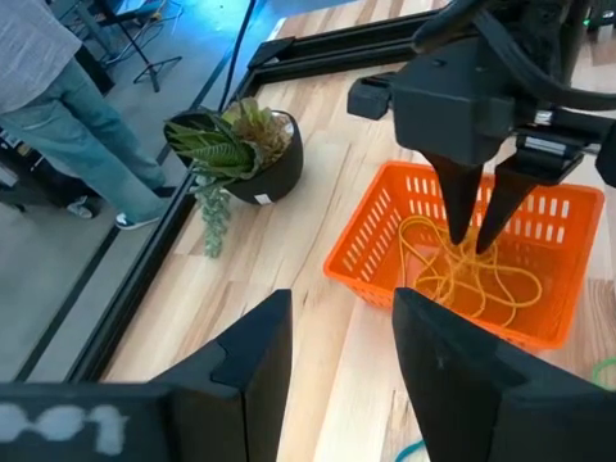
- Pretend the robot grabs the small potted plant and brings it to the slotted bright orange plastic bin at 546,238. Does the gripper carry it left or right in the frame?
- right
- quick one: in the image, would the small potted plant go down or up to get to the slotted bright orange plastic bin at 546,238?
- down
